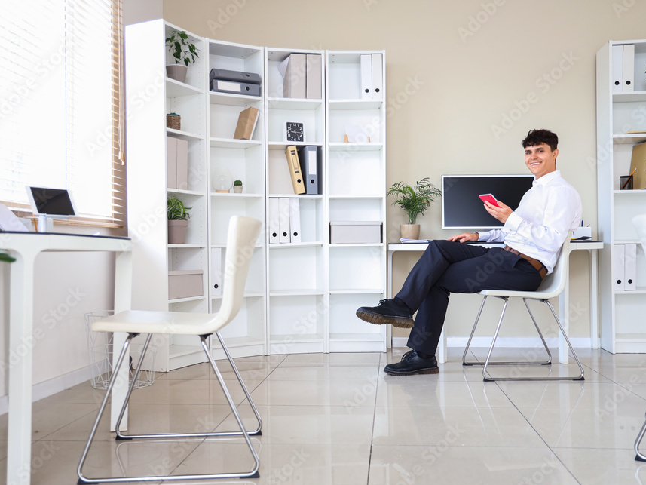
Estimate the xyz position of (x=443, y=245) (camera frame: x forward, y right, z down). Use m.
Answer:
(3.02, 0.67, 0.02)

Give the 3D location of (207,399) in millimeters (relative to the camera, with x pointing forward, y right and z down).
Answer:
(2550, -540, 734)

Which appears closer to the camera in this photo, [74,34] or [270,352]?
[74,34]

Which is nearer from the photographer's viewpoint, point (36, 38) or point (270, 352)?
point (36, 38)

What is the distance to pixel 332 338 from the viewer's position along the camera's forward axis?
3738 mm

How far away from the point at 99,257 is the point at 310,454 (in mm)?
1848

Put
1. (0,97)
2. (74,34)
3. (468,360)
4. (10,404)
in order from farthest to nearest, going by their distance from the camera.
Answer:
(468,360), (74,34), (0,97), (10,404)

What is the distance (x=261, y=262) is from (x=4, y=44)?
1.95m

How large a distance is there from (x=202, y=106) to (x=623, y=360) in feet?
10.2

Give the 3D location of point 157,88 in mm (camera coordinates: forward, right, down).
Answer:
(3172, -968, -898)

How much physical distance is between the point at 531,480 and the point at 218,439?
108cm

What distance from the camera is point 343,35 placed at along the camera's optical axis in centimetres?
399

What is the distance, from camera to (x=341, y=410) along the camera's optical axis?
7.71 ft

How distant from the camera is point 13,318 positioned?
4.99ft

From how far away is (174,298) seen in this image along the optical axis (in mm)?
3162

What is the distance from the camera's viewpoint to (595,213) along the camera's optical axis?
3.89 m

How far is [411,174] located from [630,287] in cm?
166

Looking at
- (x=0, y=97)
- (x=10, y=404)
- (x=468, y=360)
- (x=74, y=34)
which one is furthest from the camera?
(x=468, y=360)

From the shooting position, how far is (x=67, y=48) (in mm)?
2874

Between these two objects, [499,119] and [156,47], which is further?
[499,119]

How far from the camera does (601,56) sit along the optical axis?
12.3 ft

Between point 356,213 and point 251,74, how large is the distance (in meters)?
1.21

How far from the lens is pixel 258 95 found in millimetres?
3614
